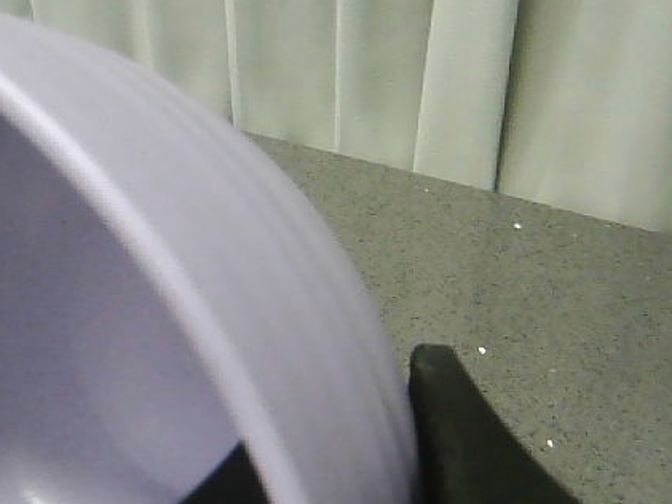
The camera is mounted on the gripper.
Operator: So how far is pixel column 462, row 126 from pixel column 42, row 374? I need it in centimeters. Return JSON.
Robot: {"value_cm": 69.8}
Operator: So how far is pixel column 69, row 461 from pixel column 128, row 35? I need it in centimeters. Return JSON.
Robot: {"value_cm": 88.1}
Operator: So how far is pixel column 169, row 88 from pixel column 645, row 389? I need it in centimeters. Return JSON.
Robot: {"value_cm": 60.3}
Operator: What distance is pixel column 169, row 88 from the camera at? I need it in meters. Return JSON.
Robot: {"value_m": 0.097}
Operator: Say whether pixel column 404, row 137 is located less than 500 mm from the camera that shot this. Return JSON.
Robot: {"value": false}
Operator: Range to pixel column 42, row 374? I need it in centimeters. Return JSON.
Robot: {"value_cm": 15.9}
